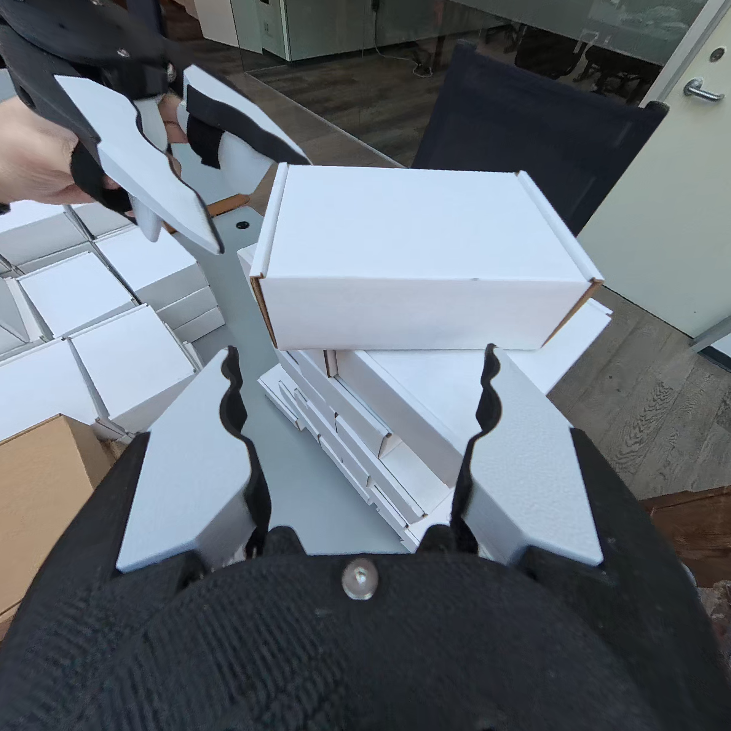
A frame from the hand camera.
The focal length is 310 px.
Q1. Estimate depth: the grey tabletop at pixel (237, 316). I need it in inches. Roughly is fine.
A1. about 26 in

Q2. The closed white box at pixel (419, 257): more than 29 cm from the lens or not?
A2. no

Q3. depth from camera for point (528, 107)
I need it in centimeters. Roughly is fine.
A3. about 62 cm

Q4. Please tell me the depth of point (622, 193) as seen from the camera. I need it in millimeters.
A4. about 1634 mm

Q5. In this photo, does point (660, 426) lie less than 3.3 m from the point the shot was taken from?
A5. yes

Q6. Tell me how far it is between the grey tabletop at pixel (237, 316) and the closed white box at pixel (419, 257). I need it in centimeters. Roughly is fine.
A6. about 60 cm

